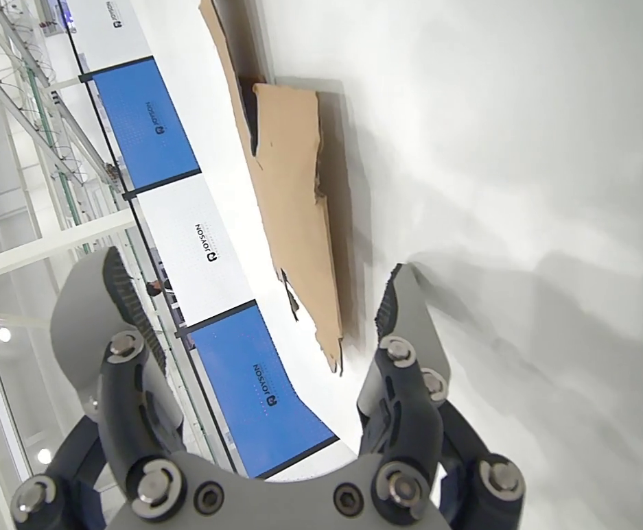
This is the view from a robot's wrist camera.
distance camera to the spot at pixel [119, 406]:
6.7 cm.
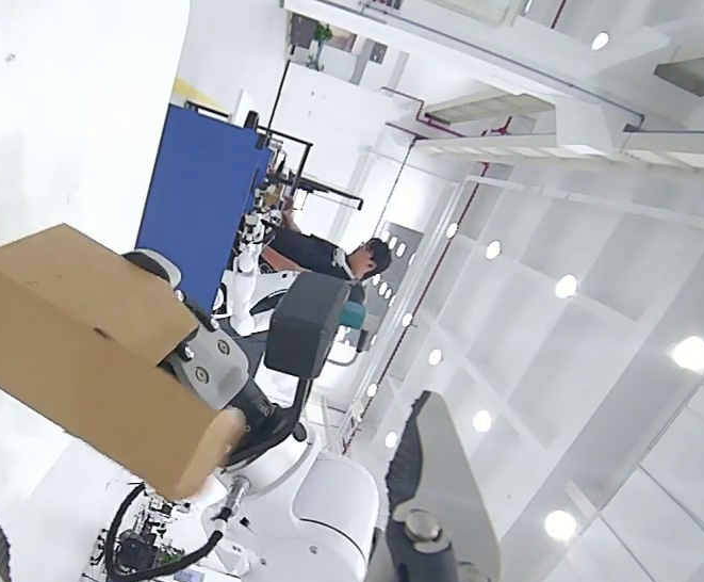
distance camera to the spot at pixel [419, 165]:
801.9 cm.
